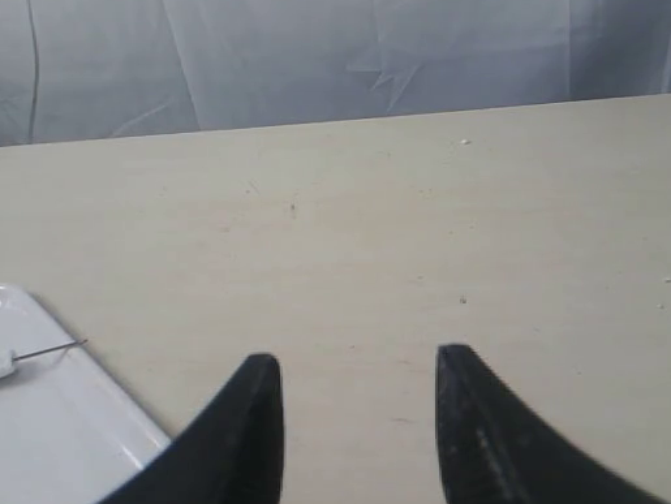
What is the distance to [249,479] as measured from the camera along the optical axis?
0.090 meters

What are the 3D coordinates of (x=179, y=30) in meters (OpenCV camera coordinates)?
(-0.191, -0.272, 0.786)

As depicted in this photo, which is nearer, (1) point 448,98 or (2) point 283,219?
(2) point 283,219

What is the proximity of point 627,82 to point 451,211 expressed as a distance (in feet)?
1.284

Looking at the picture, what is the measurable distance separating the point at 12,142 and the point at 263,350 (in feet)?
2.253

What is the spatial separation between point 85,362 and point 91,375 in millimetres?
13

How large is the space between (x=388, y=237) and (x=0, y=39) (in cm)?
62.9

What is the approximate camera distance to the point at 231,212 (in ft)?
1.808

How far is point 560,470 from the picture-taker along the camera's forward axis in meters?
0.076

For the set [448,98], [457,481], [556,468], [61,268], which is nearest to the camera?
[556,468]

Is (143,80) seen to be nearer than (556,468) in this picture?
No

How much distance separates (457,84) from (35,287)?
0.528 meters

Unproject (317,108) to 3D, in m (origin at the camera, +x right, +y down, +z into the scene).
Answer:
(-0.024, -0.185, 0.821)

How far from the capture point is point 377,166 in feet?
1.947

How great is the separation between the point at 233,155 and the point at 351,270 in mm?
241

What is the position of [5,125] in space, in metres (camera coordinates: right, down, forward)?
(-0.453, -0.175, 0.898)

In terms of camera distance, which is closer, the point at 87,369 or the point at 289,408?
the point at 289,408

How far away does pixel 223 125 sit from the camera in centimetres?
85.2

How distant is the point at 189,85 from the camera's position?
32.47 inches

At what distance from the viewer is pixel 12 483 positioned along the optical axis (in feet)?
1.112

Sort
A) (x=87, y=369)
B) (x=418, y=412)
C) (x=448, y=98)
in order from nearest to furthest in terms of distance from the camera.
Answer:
(x=418, y=412) < (x=87, y=369) < (x=448, y=98)

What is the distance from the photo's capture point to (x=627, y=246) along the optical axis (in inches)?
17.71

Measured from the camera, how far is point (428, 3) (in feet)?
2.394
